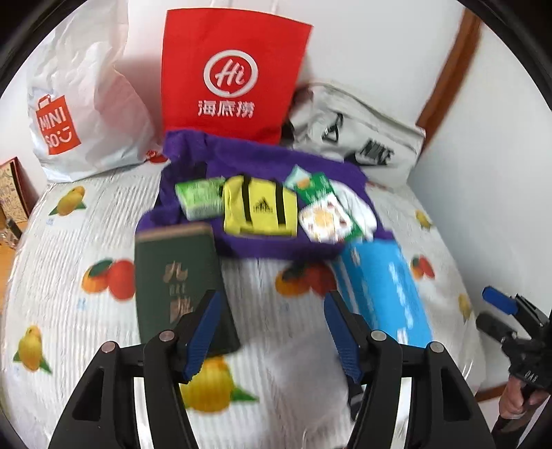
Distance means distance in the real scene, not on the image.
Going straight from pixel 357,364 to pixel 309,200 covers 27 centimeters.
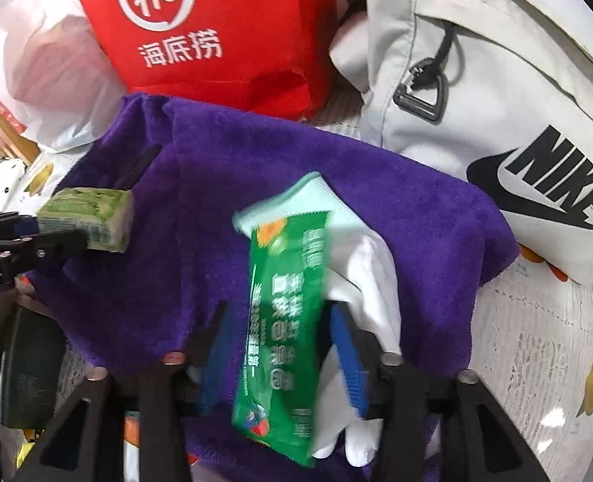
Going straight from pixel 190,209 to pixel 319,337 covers 13 centimeters.
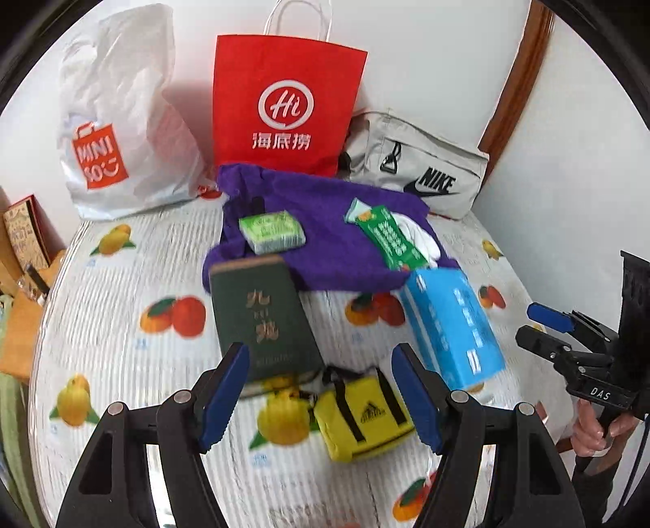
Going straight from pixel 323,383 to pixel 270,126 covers 37 centimeters.
